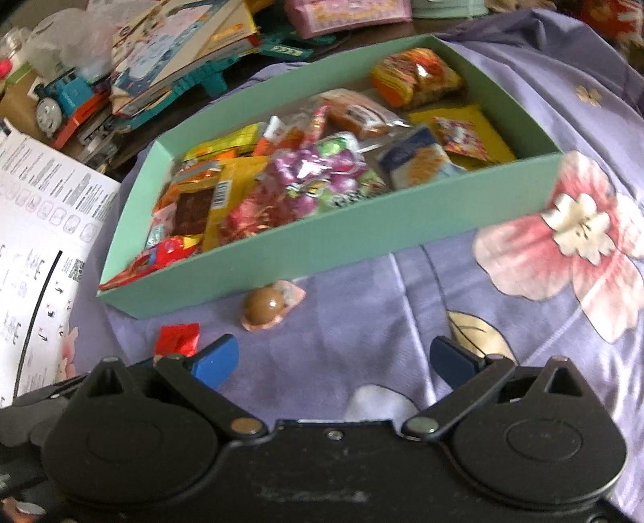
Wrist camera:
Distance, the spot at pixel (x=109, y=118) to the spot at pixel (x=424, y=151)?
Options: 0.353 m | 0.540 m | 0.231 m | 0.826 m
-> 0.826 m
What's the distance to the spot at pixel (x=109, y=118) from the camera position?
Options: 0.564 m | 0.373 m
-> 0.564 m
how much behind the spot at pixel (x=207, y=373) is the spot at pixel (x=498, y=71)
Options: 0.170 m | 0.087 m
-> 0.170 m
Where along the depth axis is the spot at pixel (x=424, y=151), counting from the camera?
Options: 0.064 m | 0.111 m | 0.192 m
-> 0.192 m
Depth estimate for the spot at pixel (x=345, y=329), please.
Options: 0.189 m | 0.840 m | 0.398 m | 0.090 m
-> 0.189 m
